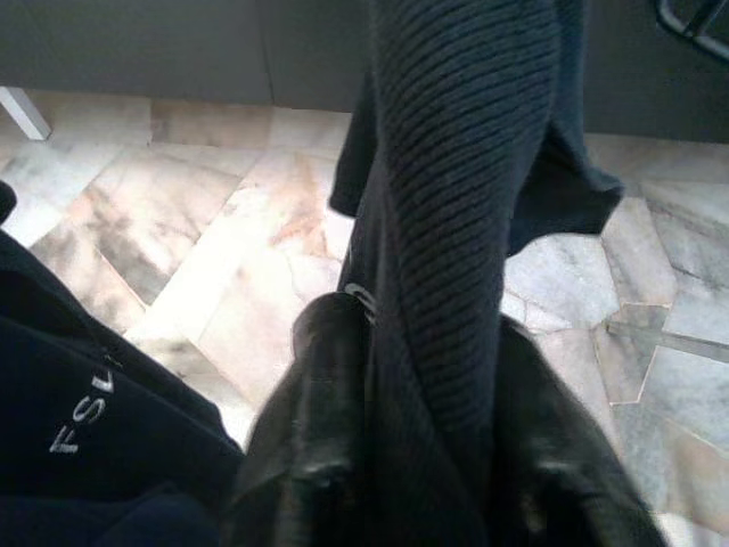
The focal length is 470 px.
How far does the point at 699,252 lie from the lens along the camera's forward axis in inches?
37.10

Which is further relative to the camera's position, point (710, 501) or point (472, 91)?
point (710, 501)

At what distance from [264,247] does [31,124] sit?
624 mm

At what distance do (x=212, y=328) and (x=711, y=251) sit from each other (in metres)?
1.016

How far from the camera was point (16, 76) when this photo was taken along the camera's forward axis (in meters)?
0.844

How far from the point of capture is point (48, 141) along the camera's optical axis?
41.39 inches

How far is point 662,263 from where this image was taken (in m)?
0.925

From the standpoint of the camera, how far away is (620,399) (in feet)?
2.561

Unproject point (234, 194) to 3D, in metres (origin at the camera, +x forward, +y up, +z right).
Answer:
(0.987, 0.175, -0.288)

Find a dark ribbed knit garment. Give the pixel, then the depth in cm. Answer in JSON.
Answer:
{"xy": [457, 227], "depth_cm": 5.6}

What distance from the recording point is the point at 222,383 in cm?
78.2

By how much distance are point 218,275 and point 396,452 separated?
0.880 metres

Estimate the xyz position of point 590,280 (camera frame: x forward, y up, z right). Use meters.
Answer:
(0.898, -0.011, 0.440)

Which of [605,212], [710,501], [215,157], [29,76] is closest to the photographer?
[605,212]

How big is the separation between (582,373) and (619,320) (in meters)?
0.139

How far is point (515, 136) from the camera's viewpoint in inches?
2.25

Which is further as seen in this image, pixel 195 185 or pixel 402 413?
pixel 195 185

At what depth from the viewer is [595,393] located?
783 millimetres
